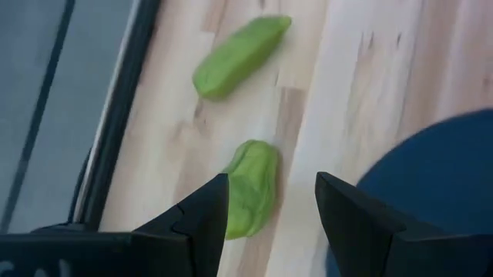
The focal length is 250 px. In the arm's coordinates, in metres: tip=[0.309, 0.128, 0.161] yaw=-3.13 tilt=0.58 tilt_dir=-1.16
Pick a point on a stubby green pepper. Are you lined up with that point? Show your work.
Stubby green pepper: pixel (250, 188)
Going straight down, the gripper lands at: (298, 184)
Gap right in the image ≈ -0.041 m
Gap up in the image ≈ -0.004 m
Image right, in the arm's axes = (cos(yaw), sin(yaw)) = (cos(-3.13), sin(-3.13)) = (-1.000, -0.012)
Image up, in the arm's axes = (-sin(yaw), cos(yaw)) = (0.012, -1.000)
Move = gap right · image right + gap up · image up = -0.041 · (-1.000, -0.012) + (-0.004) · (0.012, -1.000) = (0.041, 0.004) m
New position = tip + move = (0.309, 0.128) + (0.041, 0.004) = (0.350, 0.132) m
Distance to move = √(0.041² + 0.004²) = 0.041 m
Lined up (within 0.02 m)? 0.041 ≥ 0.02, so no
